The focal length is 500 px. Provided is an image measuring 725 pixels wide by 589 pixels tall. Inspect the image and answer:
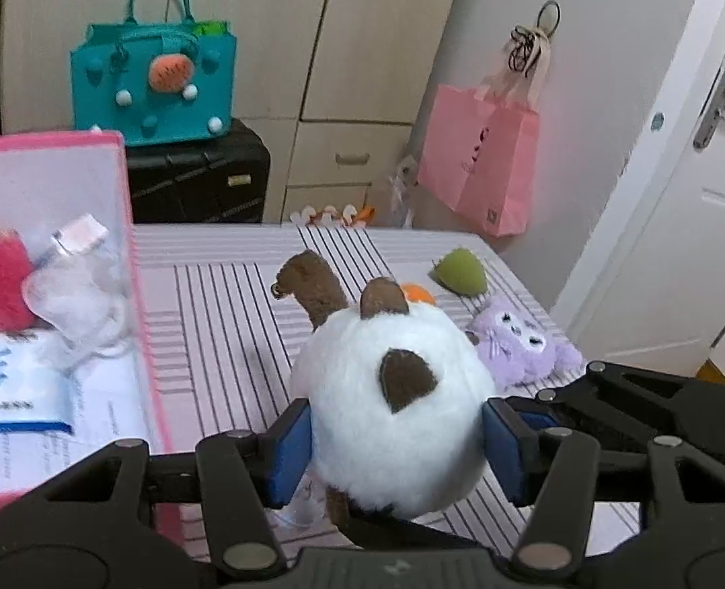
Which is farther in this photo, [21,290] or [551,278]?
[551,278]

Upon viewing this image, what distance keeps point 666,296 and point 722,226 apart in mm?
232

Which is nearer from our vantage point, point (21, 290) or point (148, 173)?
point (21, 290)

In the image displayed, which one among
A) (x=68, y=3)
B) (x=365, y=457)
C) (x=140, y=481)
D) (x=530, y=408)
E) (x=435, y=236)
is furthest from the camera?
(x=68, y=3)

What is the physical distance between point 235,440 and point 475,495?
228mm

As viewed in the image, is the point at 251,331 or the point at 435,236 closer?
the point at 251,331

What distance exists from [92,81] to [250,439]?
0.805m

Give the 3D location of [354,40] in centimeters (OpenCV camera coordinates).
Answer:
(-2.6, -58.7, 105.7)

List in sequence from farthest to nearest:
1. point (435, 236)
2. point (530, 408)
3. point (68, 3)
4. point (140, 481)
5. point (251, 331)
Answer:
point (68, 3) → point (435, 236) → point (251, 331) → point (530, 408) → point (140, 481)

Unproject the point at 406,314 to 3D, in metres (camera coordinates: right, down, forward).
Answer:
(0.014, 0.006, 0.163)

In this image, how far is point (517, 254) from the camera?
3.350ft

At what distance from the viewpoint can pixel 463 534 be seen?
0.266 meters

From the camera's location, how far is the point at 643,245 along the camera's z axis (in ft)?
3.011

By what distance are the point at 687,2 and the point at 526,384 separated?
2.315ft

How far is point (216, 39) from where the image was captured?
0.746 meters

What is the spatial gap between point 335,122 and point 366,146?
126 mm

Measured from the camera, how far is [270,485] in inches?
4.00

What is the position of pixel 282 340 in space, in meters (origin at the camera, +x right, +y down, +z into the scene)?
(-0.058, 0.033, 0.361)

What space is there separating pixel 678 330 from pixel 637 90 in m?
0.819

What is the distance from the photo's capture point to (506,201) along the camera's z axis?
3.067ft

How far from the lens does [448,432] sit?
0.141 meters

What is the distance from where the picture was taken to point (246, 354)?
1.119 ft

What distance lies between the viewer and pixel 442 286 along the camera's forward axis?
0.465 m
